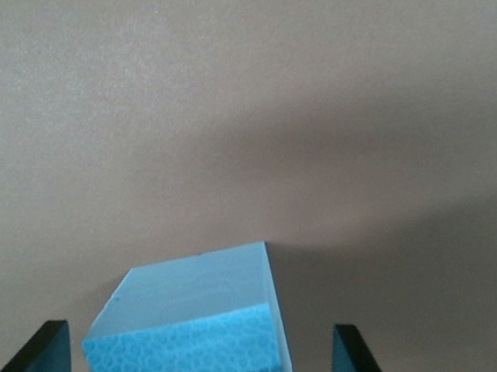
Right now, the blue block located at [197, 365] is 28 millimetres from the gripper tips.
